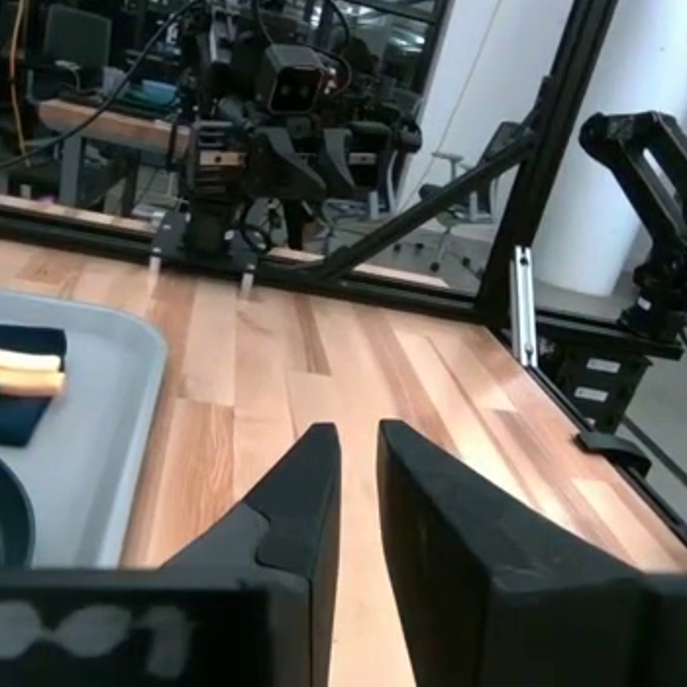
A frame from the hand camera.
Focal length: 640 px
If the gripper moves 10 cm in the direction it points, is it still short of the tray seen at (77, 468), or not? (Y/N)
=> Y
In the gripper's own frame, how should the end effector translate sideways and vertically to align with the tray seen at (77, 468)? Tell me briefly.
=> Shift 5.7 in to the left and 5.6 in down.
